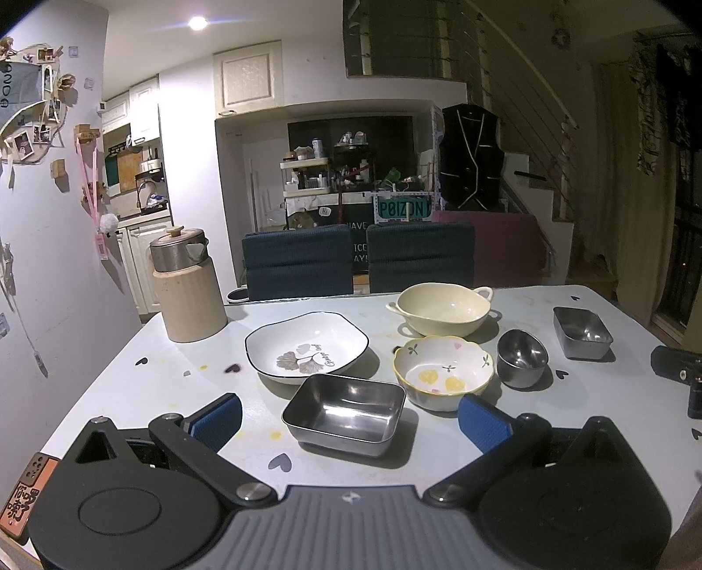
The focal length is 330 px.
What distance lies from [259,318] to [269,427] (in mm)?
347

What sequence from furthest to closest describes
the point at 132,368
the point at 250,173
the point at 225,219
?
the point at 250,173 > the point at 225,219 > the point at 132,368

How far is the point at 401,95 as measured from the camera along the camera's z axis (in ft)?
5.523

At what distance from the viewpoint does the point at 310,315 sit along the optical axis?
618 mm

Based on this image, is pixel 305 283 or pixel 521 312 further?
pixel 305 283

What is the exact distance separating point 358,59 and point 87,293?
6.539ft

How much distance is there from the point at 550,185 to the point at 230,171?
2324mm

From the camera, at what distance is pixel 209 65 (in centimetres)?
152.6

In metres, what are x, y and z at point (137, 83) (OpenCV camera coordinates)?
(-1.543, -1.722, 1.523)

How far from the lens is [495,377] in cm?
47.6

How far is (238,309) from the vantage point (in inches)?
29.90

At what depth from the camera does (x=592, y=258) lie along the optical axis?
8.209 feet

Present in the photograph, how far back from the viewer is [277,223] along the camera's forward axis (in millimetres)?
2516

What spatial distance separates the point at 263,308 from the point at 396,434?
48.1 centimetres

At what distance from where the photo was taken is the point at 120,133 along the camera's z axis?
180.9cm

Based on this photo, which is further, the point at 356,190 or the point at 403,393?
the point at 356,190

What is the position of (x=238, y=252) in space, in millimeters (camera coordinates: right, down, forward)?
(-816, -495, 2270)

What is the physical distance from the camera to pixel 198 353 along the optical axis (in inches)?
23.32

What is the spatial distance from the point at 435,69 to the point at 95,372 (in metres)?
2.456

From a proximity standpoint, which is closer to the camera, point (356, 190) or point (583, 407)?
point (583, 407)

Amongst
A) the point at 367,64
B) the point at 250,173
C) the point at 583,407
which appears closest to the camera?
the point at 583,407

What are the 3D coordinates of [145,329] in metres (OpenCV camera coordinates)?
(-0.506, 0.021, 0.699)

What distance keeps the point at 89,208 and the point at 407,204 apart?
182.2 cm
